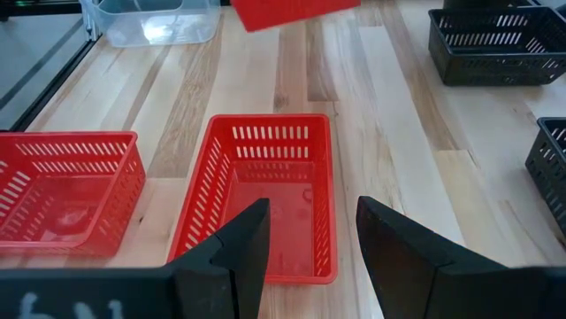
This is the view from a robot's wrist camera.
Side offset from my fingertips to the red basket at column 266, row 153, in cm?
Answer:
left 2.9 cm
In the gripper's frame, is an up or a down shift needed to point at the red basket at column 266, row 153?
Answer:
down
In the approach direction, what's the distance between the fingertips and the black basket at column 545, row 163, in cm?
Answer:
14.5 cm
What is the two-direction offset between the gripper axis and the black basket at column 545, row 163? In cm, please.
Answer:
right 22.3 cm; down 3.5 cm
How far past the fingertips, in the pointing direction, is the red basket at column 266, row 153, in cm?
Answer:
18.6 cm
